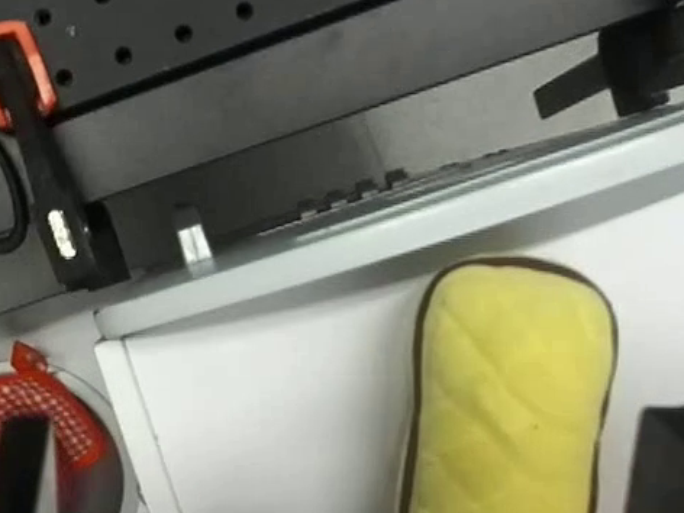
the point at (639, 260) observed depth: 32.8 centimeters
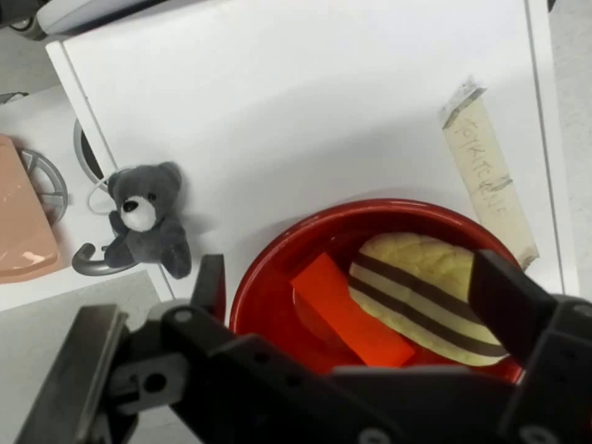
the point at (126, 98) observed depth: 25.3 centimeters
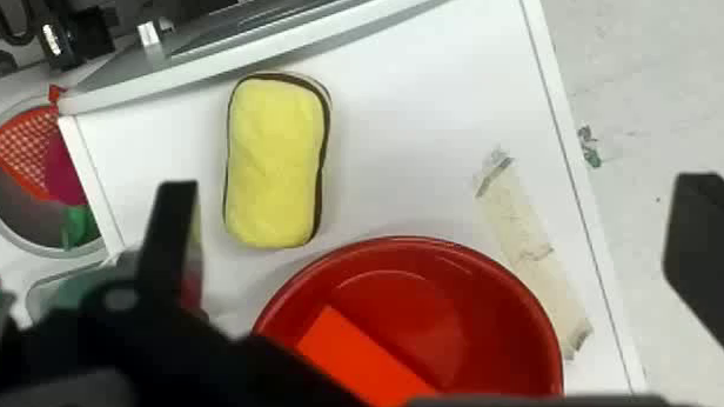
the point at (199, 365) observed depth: 9.8 centimeters
